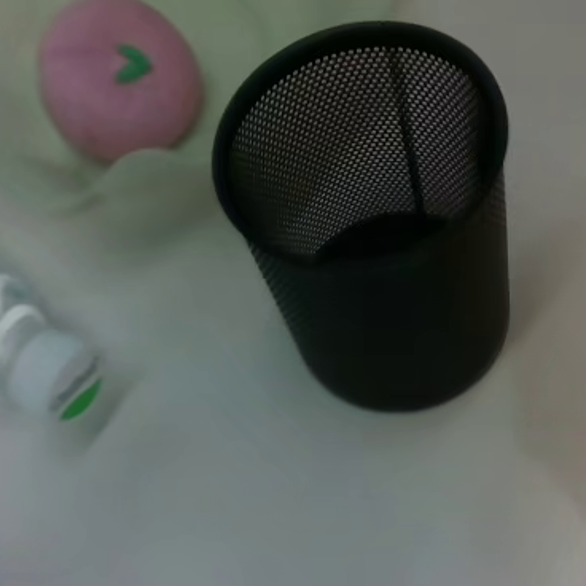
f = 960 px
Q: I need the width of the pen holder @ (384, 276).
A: approximately 7.9 centimeters
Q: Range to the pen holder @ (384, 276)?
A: approximately 26.0 centimeters
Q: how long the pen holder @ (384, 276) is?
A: approximately 12.8 centimeters
